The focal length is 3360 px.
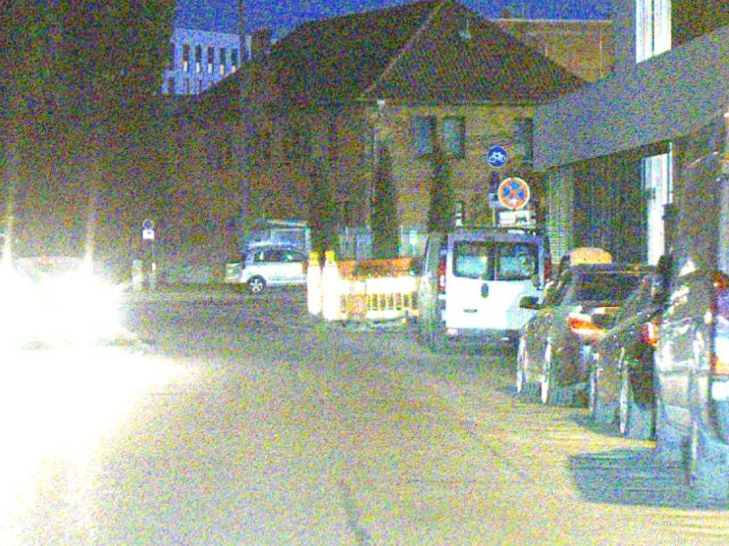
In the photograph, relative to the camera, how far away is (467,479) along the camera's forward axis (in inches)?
884

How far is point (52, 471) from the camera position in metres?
22.4

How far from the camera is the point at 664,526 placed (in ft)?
61.5

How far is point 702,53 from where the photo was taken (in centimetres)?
6021

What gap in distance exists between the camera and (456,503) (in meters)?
20.3
